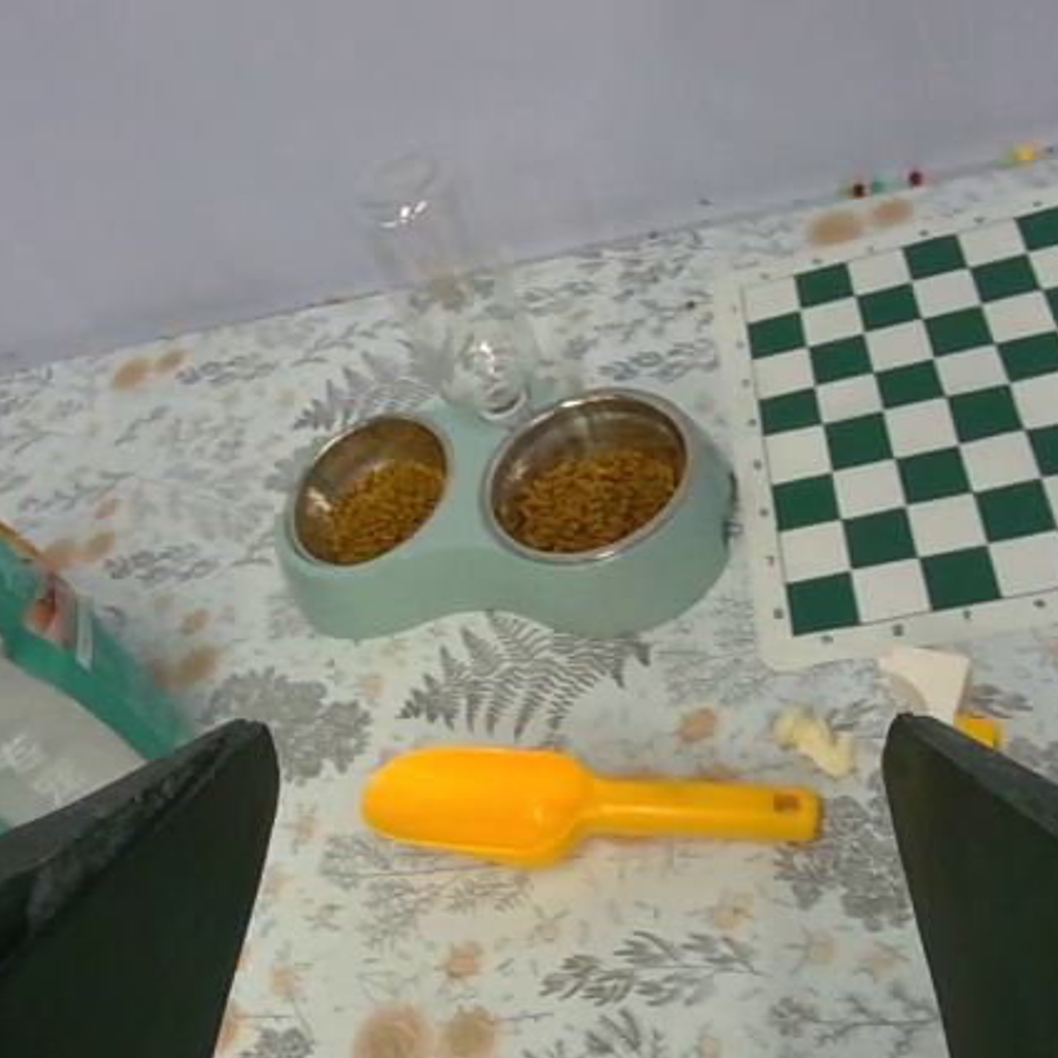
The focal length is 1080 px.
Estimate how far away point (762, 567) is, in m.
0.629
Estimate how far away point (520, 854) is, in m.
0.539
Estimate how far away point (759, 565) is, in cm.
63.0
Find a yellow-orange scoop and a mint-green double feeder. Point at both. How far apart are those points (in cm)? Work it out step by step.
Yellow-orange scoop: at (505, 804), depth ≈ 54.0 cm
Mint-green double feeder: at (622, 587), depth ≈ 61.3 cm
Difference in the image plane ≈ 12.6 cm
Depth difference = 61.3 − 54.0 = 7.3 cm
Total distance = √(difference in the image plane² + depth difference²) = √(12.6² + 7.3²) = 14.6 cm
